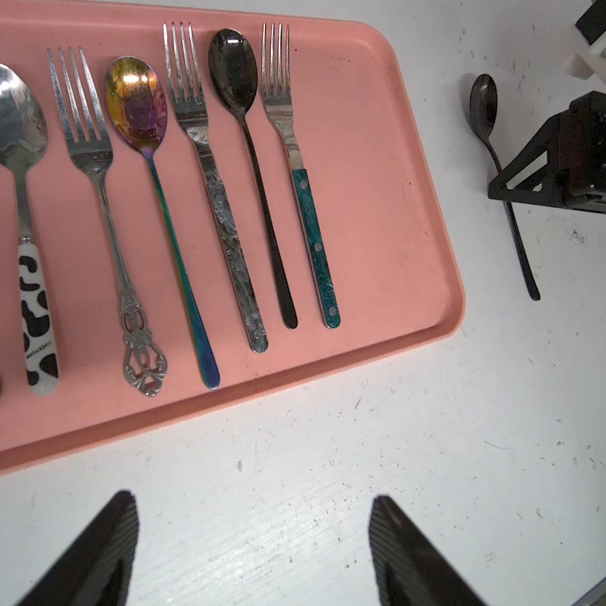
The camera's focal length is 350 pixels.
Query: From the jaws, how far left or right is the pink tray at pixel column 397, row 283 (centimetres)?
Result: Approximately 11.7 centimetres right.
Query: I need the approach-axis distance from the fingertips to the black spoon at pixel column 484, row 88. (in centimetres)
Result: Still 33.2 centimetres.
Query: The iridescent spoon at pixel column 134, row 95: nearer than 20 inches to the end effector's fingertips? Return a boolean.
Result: true
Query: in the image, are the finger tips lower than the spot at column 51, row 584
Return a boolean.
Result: False.
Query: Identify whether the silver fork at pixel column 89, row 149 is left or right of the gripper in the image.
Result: My answer: left.
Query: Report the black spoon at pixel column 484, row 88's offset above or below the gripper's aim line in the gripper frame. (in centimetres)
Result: Shift 11.1 centimetres up.
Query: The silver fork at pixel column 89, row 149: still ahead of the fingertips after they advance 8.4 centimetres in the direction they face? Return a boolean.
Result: true
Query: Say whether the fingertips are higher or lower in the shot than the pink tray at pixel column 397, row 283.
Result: In the shot, the fingertips appear lower than the pink tray at pixel column 397, row 283.
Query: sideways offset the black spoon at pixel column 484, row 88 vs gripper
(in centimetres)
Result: It's 22.1 centimetres right.
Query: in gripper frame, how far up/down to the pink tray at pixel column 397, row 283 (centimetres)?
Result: Shift 2.7 centimetres down.
